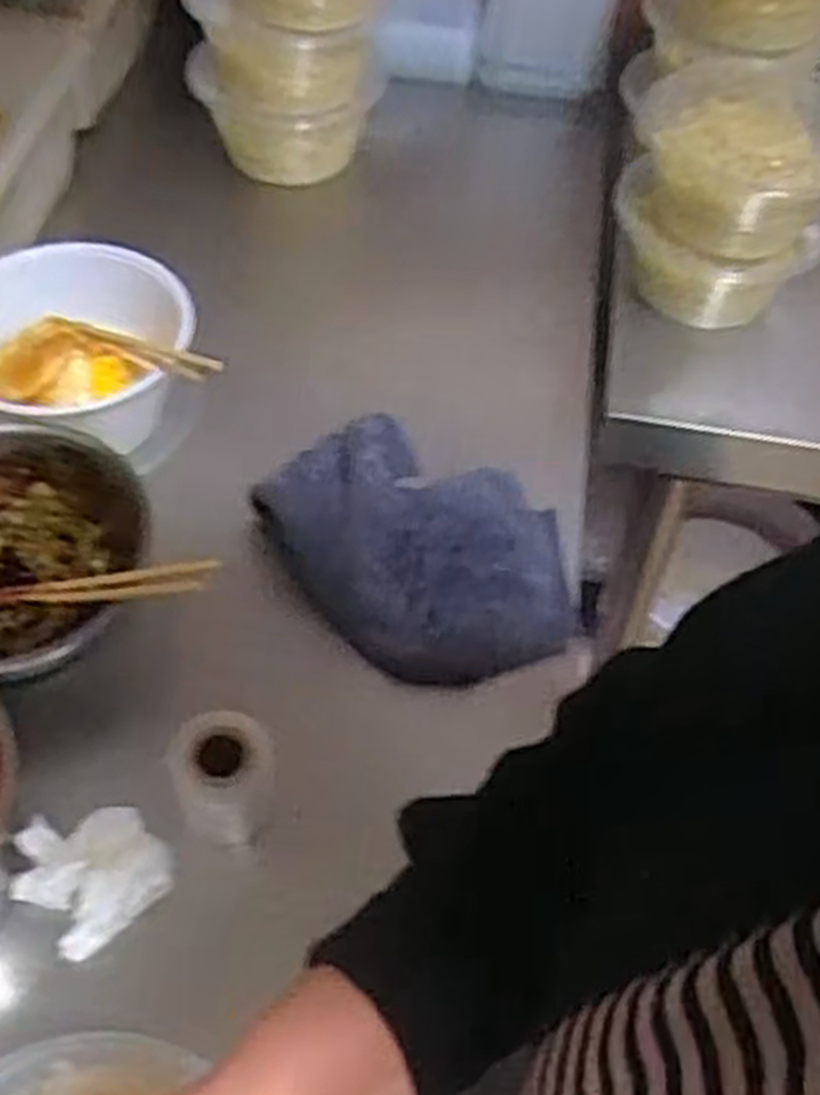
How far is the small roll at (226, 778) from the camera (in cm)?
62.1
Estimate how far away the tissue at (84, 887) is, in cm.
60.0
